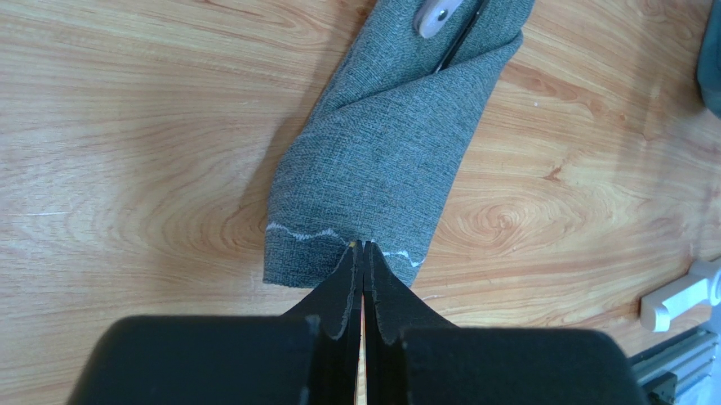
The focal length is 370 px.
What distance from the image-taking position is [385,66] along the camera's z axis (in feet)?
0.54

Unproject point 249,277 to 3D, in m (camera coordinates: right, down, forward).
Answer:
(-0.052, 0.032, 0.165)

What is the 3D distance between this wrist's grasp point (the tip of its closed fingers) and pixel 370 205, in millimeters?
22

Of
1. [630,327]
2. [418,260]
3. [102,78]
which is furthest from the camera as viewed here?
[630,327]

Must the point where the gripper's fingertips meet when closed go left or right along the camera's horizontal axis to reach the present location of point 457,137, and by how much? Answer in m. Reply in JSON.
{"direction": "right", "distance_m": 0.047}

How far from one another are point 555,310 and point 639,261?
159 millimetres

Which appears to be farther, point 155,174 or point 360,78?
point 360,78

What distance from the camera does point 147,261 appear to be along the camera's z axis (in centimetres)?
14.2

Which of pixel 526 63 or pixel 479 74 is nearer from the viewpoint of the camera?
pixel 479 74

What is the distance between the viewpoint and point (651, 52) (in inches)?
13.31

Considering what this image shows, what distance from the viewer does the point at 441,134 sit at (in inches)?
7.01

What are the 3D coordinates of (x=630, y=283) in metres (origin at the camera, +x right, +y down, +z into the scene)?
(0.287, 0.085, 0.394)

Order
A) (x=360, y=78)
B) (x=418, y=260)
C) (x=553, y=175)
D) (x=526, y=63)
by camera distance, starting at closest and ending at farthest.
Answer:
(x=360, y=78) → (x=418, y=260) → (x=526, y=63) → (x=553, y=175)

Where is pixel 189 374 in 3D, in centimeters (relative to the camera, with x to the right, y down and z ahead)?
(-1.5, 1.4, 3.0)

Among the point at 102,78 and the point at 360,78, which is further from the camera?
the point at 360,78

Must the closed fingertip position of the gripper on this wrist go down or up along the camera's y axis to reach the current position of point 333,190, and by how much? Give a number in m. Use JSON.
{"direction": "up", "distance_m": 0.025}

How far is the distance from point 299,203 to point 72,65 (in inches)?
3.50

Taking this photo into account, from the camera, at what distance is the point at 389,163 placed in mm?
163

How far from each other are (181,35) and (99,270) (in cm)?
9.3

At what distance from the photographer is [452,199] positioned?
227 mm

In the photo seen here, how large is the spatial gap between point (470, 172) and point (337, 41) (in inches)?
4.54

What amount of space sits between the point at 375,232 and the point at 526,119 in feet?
0.53

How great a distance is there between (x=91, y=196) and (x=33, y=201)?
1.6 cm

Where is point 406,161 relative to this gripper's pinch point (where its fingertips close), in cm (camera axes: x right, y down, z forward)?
(1.9, -3.9, 1.9)

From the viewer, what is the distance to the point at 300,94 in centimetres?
16.5

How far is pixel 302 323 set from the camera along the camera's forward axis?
3.4 centimetres

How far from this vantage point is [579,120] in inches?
11.44
